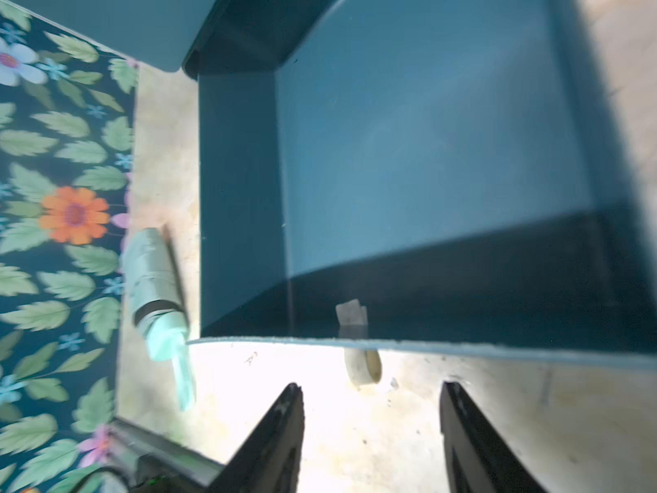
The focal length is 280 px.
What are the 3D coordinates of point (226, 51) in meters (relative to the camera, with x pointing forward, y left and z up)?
(0.177, 0.062, 0.112)

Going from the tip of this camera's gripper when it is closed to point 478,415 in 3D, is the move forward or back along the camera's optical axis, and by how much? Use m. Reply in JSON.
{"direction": "back", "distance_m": 0.023}

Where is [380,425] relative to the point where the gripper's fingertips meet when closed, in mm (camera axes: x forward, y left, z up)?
(48, -16, -39)

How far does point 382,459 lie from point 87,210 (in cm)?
68.4

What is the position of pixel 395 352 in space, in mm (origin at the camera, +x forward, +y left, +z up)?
(139, -35, -51)

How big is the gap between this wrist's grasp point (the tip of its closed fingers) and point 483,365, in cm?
5.4

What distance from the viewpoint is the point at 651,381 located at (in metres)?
0.075

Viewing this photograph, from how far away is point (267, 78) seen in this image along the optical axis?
199 millimetres

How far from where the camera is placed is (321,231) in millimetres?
169

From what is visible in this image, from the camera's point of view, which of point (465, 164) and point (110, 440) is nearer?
point (465, 164)

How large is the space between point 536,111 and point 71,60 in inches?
33.39

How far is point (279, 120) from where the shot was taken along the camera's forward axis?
200mm

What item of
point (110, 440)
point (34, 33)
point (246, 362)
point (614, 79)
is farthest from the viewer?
point (34, 33)

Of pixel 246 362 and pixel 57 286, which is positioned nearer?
pixel 246 362

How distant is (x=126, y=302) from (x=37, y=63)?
0.455m

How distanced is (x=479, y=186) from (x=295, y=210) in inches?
4.56

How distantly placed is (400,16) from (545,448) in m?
0.189

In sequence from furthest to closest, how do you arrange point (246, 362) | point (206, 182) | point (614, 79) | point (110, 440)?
point (110, 440)
point (246, 362)
point (206, 182)
point (614, 79)

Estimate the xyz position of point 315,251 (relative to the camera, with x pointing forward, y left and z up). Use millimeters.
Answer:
(172, 6, -3)

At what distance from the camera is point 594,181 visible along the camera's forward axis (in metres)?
0.083

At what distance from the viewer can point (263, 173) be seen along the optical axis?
188 millimetres

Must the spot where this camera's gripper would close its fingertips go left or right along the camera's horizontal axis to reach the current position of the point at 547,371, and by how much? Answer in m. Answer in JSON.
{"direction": "right", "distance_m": 0.068}

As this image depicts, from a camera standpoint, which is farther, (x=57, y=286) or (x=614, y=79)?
(x=57, y=286)

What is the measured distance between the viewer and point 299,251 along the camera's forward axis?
0.602 ft

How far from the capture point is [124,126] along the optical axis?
0.656 m

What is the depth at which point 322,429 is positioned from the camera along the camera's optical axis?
0.173 meters

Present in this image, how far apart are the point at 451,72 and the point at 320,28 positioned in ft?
0.341
